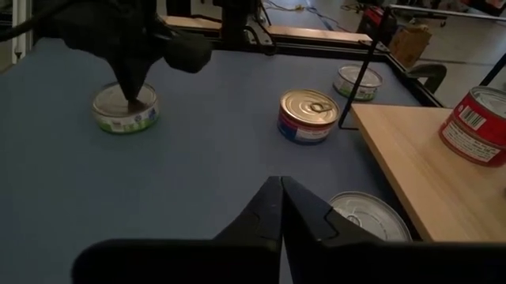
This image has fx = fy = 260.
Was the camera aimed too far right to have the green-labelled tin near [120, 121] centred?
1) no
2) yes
2) yes
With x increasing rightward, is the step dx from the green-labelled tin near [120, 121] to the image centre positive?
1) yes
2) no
1) yes
